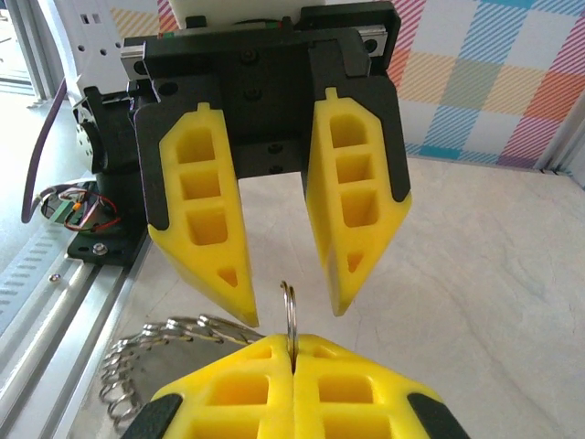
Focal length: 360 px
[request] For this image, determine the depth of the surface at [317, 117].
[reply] 11 cm
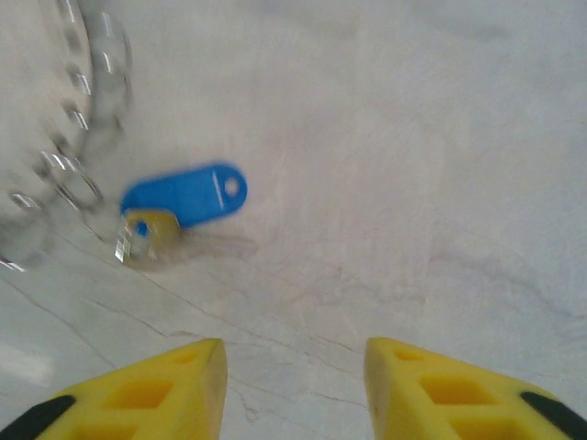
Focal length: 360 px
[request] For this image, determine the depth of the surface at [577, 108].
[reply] 22 cm
